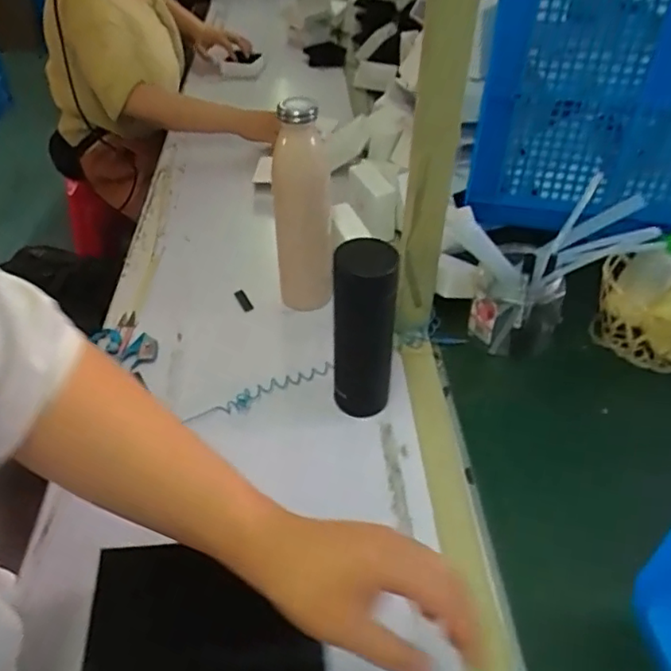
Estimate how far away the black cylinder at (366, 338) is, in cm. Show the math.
Edges: (366, 237), (366, 417)
Real span ~ 19.4 cm
Apparent span = 417 - 237 = 180 px
Focal length ~ 610 px
Distance = focal length * real span / apparent span = 610 * 19.4 / 180 = 65.7 cm
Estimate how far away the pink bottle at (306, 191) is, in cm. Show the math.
Edges: (297, 96), (306, 311)
Real span ~ 26.3 cm
Apparent span = sqrt((306 - 297)**2 + (311 - 96)**2) = 215 px
Distance = focal length * real span / apparent span = 610 * 26.3 / 215 = 74.6 cm
